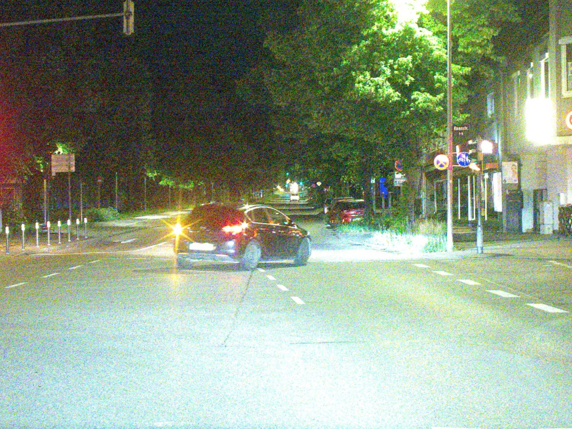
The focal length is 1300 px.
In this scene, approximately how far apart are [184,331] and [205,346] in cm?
162

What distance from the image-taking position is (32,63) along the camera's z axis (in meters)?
57.3

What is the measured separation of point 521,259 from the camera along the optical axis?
3208 centimetres

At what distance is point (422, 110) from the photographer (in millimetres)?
39906

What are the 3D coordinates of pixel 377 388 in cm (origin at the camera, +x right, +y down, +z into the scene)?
(73, 138, 1039)

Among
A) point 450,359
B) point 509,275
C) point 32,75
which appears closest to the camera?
point 450,359

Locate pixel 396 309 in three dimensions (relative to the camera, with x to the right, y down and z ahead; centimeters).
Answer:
(154, 132, 1820)

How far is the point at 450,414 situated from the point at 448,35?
32.4 meters

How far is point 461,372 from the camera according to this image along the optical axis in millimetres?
11523

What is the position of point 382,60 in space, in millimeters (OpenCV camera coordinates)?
(2891, -4605, 39203)

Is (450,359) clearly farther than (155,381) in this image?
Yes

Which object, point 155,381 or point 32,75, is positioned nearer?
point 155,381

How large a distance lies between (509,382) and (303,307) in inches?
295

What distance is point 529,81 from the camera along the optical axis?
4991cm

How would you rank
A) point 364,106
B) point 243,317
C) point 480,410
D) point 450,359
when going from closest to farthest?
point 480,410 < point 450,359 < point 243,317 < point 364,106

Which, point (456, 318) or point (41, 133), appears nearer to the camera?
point (456, 318)

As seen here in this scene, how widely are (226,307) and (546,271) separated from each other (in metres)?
11.4

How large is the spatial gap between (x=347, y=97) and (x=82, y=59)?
76.4 ft

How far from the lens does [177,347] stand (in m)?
13.1

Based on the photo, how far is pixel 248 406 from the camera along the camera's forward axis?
9.39m

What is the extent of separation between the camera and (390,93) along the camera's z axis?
3862 cm

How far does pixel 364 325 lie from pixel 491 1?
1132 inches

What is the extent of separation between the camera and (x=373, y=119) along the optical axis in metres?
39.9
